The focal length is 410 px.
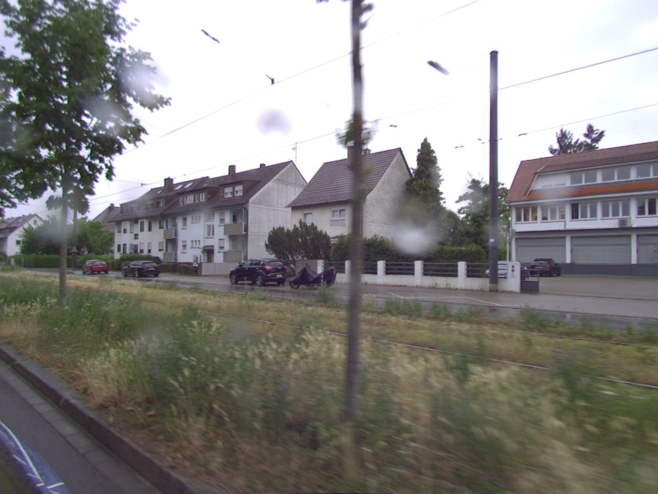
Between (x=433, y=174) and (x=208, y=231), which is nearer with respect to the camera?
(x=433, y=174)

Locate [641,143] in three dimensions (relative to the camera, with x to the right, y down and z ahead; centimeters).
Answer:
(3072, -987, 3897)

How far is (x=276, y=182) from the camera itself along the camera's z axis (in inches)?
1717

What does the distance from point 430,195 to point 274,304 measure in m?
21.7

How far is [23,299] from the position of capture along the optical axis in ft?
29.2

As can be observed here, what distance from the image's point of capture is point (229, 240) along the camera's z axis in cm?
4327

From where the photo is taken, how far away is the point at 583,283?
87.2 ft

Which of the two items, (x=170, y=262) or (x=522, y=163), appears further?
(x=170, y=262)

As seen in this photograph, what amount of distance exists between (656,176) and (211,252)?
143ft

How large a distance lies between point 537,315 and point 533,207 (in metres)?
37.0

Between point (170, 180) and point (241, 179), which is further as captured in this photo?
point (170, 180)

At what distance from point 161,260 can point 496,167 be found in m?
44.8

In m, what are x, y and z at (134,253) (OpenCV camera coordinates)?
(-26.67, 0.85, 57.73)

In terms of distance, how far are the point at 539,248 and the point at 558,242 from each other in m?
1.85

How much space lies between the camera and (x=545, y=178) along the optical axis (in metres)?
41.2

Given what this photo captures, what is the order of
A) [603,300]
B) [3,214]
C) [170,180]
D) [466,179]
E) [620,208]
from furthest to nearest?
[170,180]
[620,208]
[466,179]
[603,300]
[3,214]

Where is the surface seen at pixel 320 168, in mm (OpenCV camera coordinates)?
(-841, -7410, 40038)

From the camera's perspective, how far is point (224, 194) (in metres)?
45.1

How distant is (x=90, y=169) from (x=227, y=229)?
3505 cm

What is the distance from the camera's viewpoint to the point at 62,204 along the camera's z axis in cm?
777

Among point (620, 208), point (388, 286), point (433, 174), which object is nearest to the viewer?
point (388, 286)

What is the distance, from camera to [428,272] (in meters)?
22.6

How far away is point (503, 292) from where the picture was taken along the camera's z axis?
1869cm
